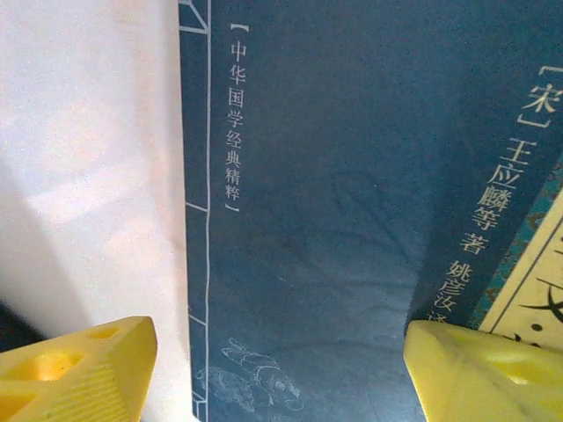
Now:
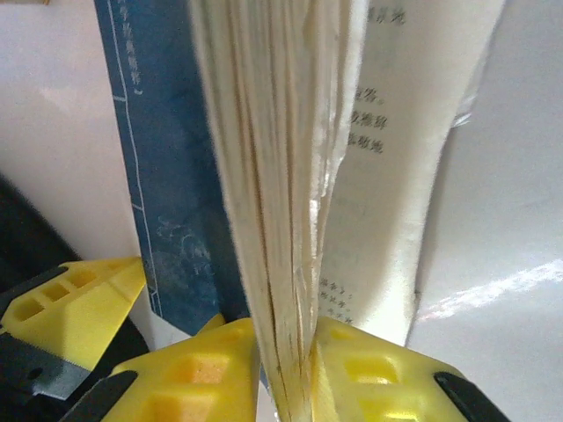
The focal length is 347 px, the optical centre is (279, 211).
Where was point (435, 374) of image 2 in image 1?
on the gripper
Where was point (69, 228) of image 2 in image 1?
[32, 316]
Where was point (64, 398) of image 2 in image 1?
out of view
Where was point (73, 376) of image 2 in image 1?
out of view
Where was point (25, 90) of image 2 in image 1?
out of view
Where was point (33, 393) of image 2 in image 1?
out of view
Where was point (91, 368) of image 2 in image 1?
out of view
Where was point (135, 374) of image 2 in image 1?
on the gripper
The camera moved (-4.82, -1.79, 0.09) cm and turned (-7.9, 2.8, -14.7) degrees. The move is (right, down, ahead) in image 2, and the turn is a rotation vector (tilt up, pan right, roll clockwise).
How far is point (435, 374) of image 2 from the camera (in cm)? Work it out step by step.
Same point in image 1: it moves with the camera, so can't triangulate
Depth: about 6.2 cm
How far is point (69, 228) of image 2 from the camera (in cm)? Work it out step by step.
Same point in image 1: (32, 316)
Lens distortion: small
Corrected for the turn = (32, 316) rotated by (7.9, -2.8, 14.7) degrees = (-2, 200)
Parallax in x = -2 - 69 = -71 px
Pixels from centre = -2 - 279 = -281 px
Depth = (focal length * move right - pixels from centre * move ahead) / parallax = (347 * (-4.82) - (-281) * 0.09) / (-71) = (-1672.54 - (-25.29)) / (-71) = -1647.25 / (-71) = 23.2 cm
